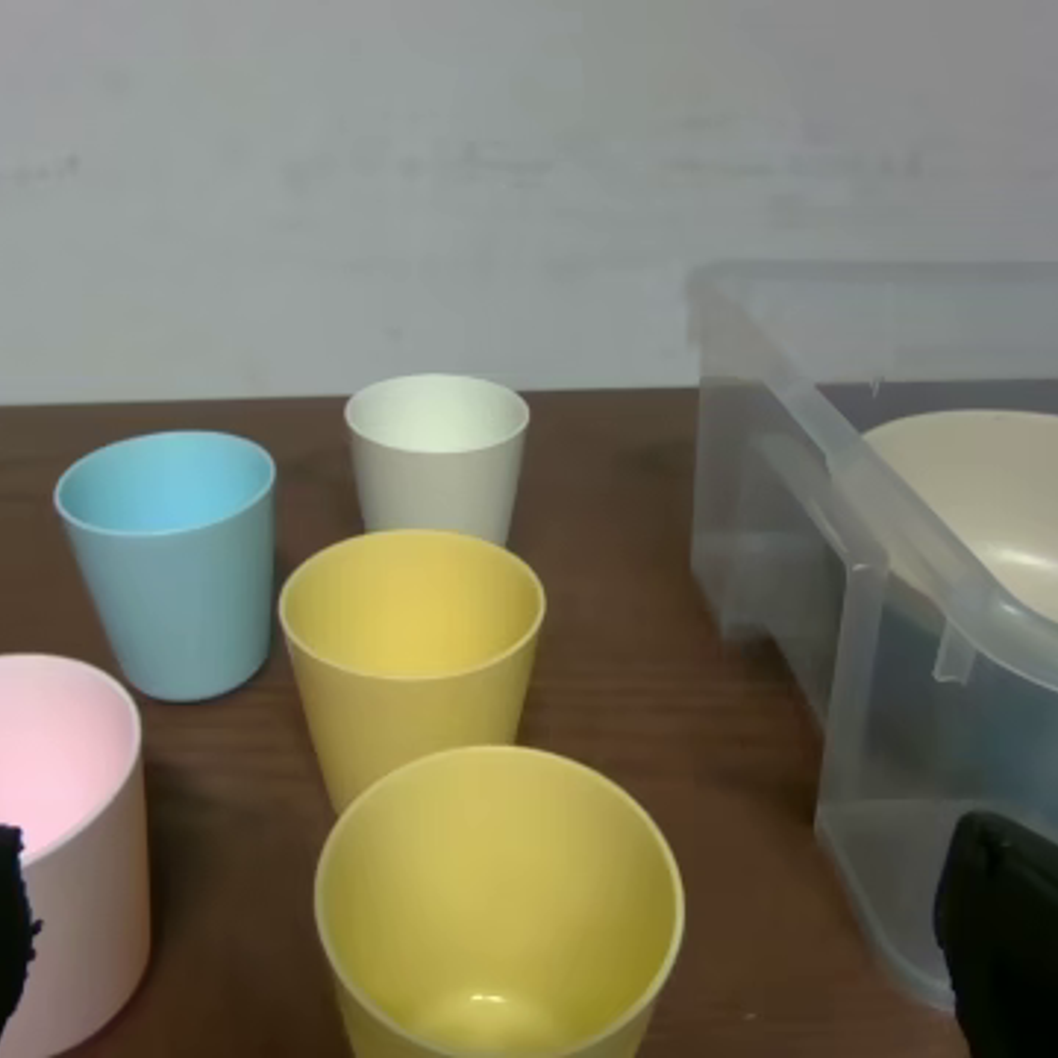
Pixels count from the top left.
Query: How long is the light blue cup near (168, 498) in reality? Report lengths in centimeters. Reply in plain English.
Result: Looks like 9.9 centimetres.
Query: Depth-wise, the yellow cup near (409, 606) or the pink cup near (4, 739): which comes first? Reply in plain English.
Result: That's the pink cup.
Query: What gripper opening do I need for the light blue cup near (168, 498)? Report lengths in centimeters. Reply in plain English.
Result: Approximately 6.6 centimetres.
